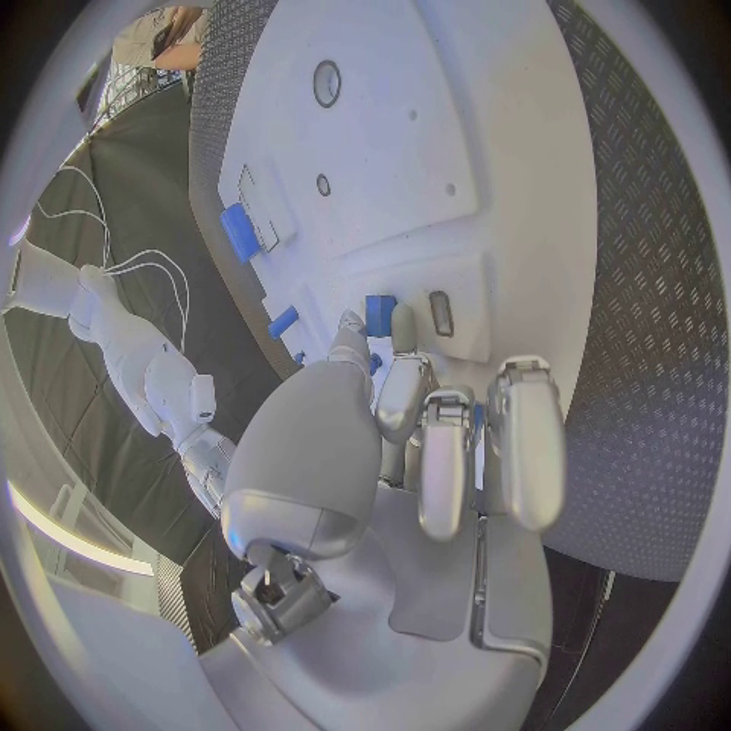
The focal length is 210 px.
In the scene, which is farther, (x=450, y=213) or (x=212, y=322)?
(x=212, y=322)

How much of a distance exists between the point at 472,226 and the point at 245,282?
1.453 feet

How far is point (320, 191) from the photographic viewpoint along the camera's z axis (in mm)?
117

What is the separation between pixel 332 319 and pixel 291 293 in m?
0.059

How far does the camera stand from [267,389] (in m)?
1.139

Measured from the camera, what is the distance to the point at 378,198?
0.096 metres

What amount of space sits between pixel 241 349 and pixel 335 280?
106.3cm

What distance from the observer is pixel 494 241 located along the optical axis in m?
0.077

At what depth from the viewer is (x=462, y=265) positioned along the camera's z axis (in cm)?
8.8

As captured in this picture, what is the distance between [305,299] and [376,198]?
14.2cm

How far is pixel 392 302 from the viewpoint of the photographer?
0.129 meters

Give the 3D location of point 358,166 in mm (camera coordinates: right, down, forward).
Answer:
(-5, -86, 91)

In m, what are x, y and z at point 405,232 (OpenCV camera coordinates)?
(0.021, -0.060, 0.105)

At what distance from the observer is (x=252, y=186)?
13.8 cm

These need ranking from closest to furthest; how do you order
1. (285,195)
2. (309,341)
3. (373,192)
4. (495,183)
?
(495,183)
(373,192)
(285,195)
(309,341)

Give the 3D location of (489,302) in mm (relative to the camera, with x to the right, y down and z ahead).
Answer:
(63, -27, 95)

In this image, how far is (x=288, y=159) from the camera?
12.0 cm

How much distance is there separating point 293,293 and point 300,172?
0.381 feet

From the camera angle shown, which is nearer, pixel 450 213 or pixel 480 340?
pixel 450 213

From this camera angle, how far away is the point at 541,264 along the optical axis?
67 mm

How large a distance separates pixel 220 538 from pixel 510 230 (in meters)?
1.392

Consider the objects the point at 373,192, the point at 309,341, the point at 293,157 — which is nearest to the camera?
the point at 373,192
